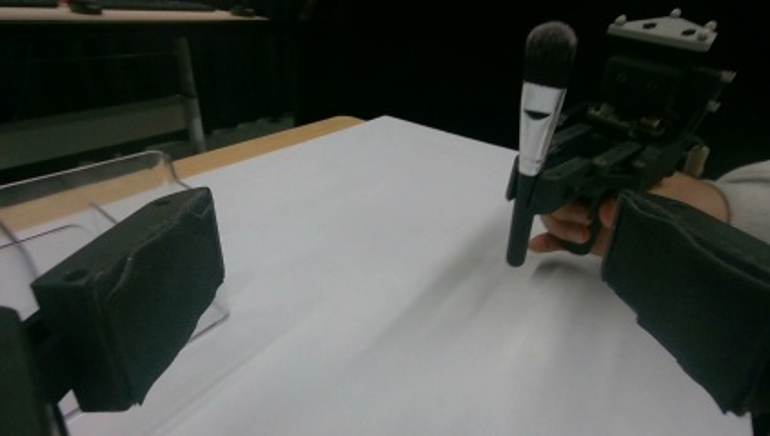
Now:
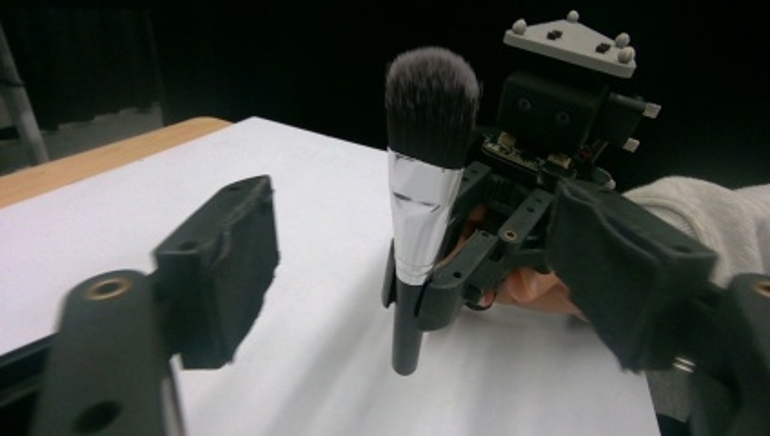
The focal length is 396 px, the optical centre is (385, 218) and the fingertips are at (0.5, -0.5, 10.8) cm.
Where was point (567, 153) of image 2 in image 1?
[657, 116]
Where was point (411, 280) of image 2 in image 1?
[528, 171]
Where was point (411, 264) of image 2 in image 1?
[529, 158]
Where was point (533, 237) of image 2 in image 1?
[621, 168]
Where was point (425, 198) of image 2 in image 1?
[543, 110]
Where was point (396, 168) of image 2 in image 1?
[527, 94]
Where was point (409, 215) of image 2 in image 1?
[532, 123]
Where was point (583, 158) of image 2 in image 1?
[671, 122]
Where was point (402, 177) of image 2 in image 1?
[530, 98]
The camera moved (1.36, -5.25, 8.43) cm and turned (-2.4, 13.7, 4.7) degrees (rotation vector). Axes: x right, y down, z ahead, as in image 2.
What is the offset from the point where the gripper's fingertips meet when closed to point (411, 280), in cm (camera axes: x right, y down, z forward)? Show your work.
Match in image 1: (528, 171)
Lens distortion: small
Corrected for the turn = (528, 171) rotated by (2.4, -13.7, -4.7) degrees = (424, 150)
Shift in y = 150 - 280 = -130 px
Pixels from centre = 150 - 218 = -68 px
Depth = (focal length * move down - pixels from centre * move ahead) / shift = (396 * (-5.25) - (-68) * 8.43) / (-130) = (-2079 - (-573.24)) / (-130) = -1505.76 / (-130) = 11.6 cm
Right of the camera = (x - centre x) * depth / focal length = (411 - 385) * 11.6 / 396 = 0.8 cm
Down from the camera = (y - centre y) * depth / focal length = (280 - 218) * 11.6 / 396 = 1.8 cm
Offset = (right, down, depth) - fingertips = (0.8, 1.8, 11.6) - (0.5, -0.5, 10.8) = (0.3, 2.3, 0.8) cm
Between the fingers? no
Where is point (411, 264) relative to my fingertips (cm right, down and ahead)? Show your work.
Match in image 1: (529, 158)
Lens distortion: small
Corrected for the turn = (529, 158) rotated by (2.4, -13.7, -4.7) degrees = (424, 137)
Shift in y = 137 - 264 = -127 px
Pixels from centre = 137 - 218 = -81 px
Depth = (focal length * move down - pixels from centre * move ahead) / shift = (396 * (-5.25) - (-81) * 8.43) / (-127) = (-2079 - (-682.83)) / (-127) = -1396.17 / (-127) = 11.0 cm
Right of the camera = (x - centre x) * depth / focal length = (411 - 385) * 11.0 / 396 = 0.7 cm
Down from the camera = (y - centre y) * depth / focal length = (264 - 218) * 11.0 / 396 = 1.3 cm
Offset = (right, down, depth) - fingertips = (0.7, 1.3, 11.0) - (0.5, -0.5, 10.8) = (0.2, 1.8, 0.2) cm
Between the fingers? maybe
